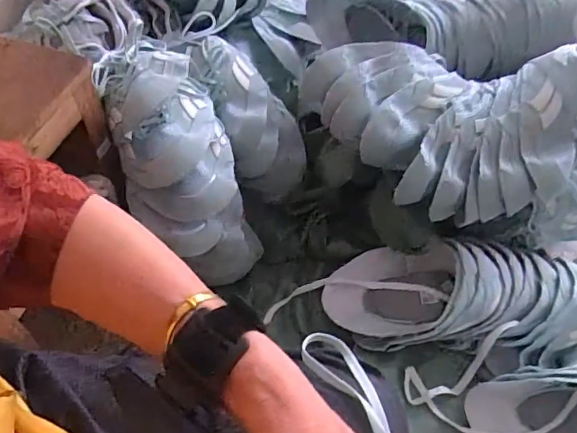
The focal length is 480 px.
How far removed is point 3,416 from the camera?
0.25 meters

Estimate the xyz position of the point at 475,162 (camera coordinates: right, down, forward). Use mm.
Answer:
(254, -74, 673)

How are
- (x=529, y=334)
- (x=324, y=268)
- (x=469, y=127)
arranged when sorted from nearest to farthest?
(x=469, y=127) < (x=529, y=334) < (x=324, y=268)

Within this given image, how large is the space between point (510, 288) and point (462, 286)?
3.55 inches

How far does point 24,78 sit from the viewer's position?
0.61m

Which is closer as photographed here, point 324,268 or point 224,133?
point 224,133

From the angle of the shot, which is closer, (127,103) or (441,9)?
(127,103)

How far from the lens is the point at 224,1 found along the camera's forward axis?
900 mm

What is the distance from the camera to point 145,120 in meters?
0.67

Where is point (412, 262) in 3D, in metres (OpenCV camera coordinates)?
(0.201, 0.075, 0.797)

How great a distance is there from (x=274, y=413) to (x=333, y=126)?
51.6 cm

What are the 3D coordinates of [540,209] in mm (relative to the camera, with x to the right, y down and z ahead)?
(392, -11, 774)

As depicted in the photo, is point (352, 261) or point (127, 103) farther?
point (352, 261)

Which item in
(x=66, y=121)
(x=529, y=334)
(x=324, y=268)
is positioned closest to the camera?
(x=66, y=121)

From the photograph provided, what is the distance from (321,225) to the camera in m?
0.89

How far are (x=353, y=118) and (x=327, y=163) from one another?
8.41 inches

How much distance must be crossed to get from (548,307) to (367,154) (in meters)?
0.38

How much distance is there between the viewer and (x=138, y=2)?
2.968ft

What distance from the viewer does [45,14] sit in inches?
29.43

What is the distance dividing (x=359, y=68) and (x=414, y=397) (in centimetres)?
51.2

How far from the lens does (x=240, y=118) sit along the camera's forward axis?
0.76m

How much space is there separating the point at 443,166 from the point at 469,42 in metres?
0.25

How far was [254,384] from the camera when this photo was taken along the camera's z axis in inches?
9.17
